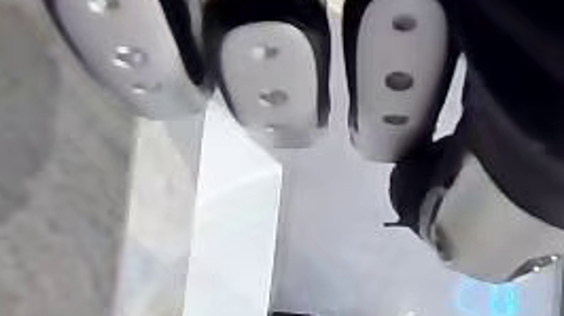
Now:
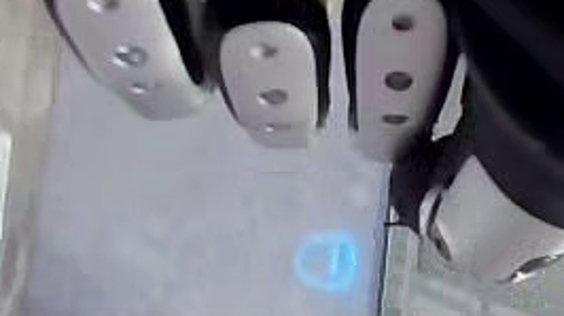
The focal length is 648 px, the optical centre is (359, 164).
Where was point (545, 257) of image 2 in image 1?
on the gripper
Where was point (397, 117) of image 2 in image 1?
on the gripper
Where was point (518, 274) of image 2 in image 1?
on the gripper
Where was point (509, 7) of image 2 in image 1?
on the gripper
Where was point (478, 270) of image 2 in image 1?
on the gripper
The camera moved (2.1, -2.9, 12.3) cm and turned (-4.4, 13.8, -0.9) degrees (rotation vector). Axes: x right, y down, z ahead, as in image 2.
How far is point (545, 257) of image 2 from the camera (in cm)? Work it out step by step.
Match in image 1: it moves with the camera, so can't triangulate
Depth by eye ≈ 10.4 cm
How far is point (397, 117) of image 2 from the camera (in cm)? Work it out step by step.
Match in image 1: it moves with the camera, so can't triangulate
Depth by eye ≈ 11.1 cm
